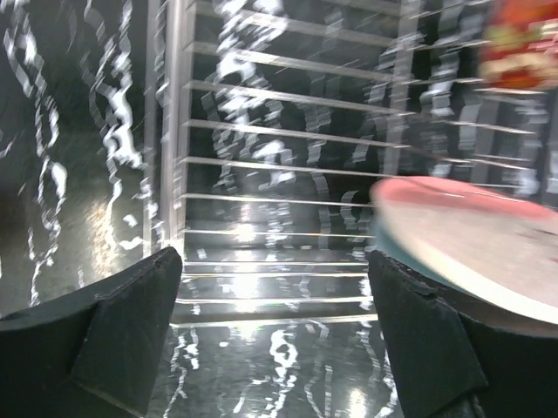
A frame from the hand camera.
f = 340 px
How far does pixel 532,239 lie from the point of view of this shot? Report lengths in inches. Roughly is fine. Reply in plain English. Roughly 10 inches.
Need depth of pixel 241,347 from the camera. Report lengths in inches. Roughly is fine. Reply in plain English. 13 inches from the camera.
Depth estimate for pixel 187,213, please. Report lengths in inches. Roughly is fine. Reply in plain English. Approximately 12 inches.
